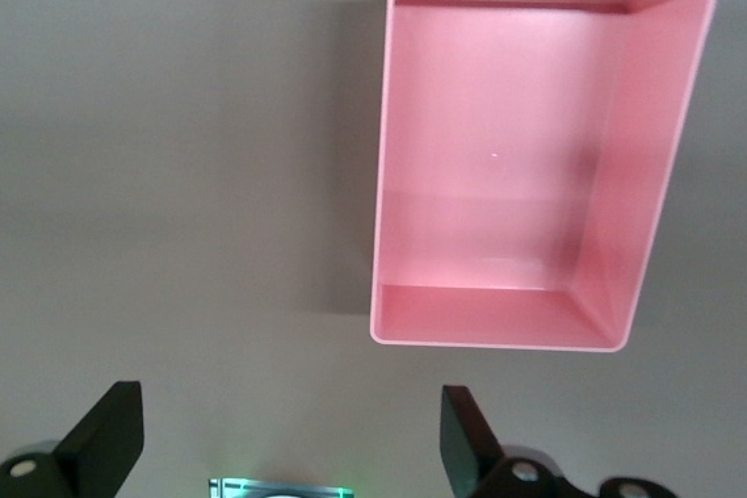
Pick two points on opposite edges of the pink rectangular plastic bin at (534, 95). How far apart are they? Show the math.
Actual size ≈ 25.3 cm
Edges: (381, 153), (669, 169)
Size in the image = √((669 - 381)² + (169 - 153)²) = 288 px
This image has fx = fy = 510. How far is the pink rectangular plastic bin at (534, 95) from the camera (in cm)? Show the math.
Distance from the camera = focal length × actual size / size in the image = 510 × 25.3 / 288 = 44.8 cm
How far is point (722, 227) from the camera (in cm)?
53.3
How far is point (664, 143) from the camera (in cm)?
41.9
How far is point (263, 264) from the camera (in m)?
0.57
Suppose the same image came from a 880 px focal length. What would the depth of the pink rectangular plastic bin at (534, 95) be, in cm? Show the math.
Distance from the camera = focal length × actual size / size in the image = 880 × 25.3 / 288 = 77.3 cm
